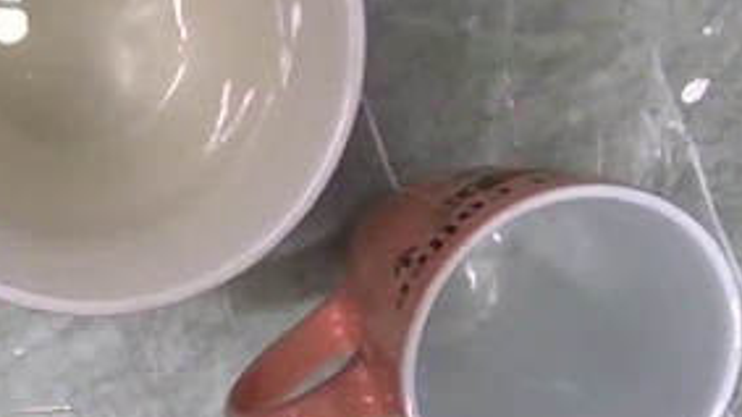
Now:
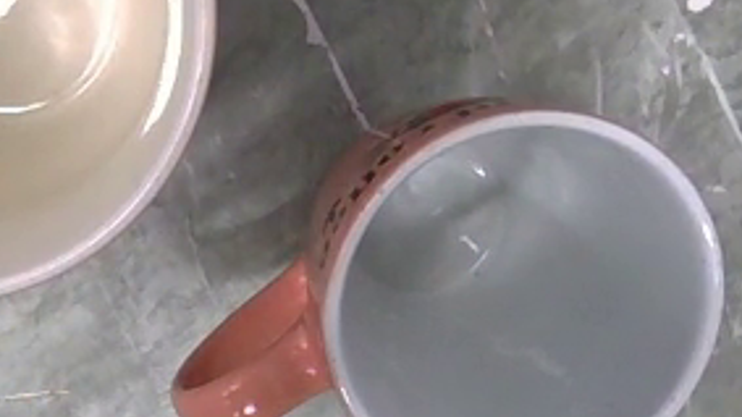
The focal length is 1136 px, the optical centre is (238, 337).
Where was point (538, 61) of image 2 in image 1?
[550, 134]
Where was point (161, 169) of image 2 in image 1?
[298, 208]
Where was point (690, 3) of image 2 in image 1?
[684, 96]
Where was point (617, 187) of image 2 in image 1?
[657, 255]
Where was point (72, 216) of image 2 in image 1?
[189, 243]
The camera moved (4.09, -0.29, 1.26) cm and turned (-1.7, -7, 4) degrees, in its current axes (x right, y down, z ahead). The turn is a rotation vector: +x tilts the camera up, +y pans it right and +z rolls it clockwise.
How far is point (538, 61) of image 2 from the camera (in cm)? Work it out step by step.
Match in image 1: (550, 134)
Lens distortion: small
With the camera's turn undone = (550, 134) rotated by (1.7, 7, -4) degrees = (690, 62)
Disparity in x = 690 - 538 = 152 px
Pixels from centre = 690 - 238 = 452 px
Depth = (focal length * move right - pixels from centre * move ahead) / disparity = (1136 * 4.09 - 452 * 1.26) / 152 = (4646.24 - 569.52) / 152 = 4076.72 / 152 = 26.8 cm
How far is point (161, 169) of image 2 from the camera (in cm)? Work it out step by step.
Match in image 1: (298, 208)
Lens distortion: small
With the camera's turn undone = (298, 208) rotated by (1.7, 7, -4) degrees = (429, 163)
Disparity in x = 429 - 161 = 268 px
Pixels from centre = 429 - 238 = 191 px
Depth = (focal length * move right - pixels from centre * move ahead) / disparity = (1136 * 4.09 - 191 * 1.26) / 268 = (4646.24 - 240.66) / 268 = 4405.58 / 268 = 16.4 cm
